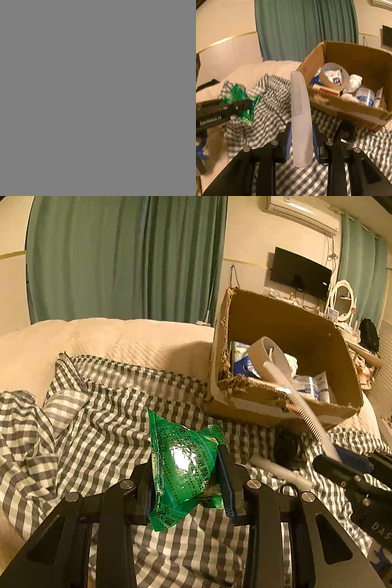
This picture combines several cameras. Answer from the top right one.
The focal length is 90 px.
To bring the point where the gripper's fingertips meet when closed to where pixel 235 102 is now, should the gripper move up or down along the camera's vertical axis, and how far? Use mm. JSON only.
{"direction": "up", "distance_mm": 34}

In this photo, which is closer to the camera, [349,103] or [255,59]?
[349,103]

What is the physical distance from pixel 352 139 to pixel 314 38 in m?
2.169

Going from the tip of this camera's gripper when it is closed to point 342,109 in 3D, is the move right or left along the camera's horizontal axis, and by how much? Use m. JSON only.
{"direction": "right", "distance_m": 0.089}

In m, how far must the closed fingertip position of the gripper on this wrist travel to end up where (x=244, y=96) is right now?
0.125

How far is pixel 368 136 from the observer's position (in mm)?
193

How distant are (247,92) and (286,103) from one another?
7.56 inches

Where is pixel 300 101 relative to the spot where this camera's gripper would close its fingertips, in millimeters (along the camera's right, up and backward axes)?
(-3, 36, -1)

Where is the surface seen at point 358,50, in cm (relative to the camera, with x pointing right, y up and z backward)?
(21.6, 16.9, -23.4)

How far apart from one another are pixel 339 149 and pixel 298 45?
68.27 inches

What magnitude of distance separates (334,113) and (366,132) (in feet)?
0.407

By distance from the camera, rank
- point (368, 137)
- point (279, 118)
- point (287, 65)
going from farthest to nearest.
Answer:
point (287, 65) > point (279, 118) > point (368, 137)

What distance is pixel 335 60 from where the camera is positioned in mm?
334

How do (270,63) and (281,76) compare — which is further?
(270,63)

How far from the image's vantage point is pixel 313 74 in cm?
30.4

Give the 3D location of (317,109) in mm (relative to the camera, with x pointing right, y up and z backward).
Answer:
(75, -36, -297)

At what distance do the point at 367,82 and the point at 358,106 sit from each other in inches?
9.51

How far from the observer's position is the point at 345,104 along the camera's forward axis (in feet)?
0.514

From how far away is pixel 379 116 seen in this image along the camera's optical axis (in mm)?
122

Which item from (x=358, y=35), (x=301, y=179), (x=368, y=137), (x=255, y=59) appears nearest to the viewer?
(x=301, y=179)

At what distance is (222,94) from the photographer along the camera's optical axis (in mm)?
287

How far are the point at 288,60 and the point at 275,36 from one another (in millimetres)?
459

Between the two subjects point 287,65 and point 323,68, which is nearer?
point 323,68

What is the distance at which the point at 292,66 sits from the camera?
633 millimetres

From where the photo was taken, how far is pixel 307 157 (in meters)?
0.091

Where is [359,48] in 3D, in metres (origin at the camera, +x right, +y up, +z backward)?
(0.218, 0.173, -0.224)

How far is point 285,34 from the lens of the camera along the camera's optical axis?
1.208 meters
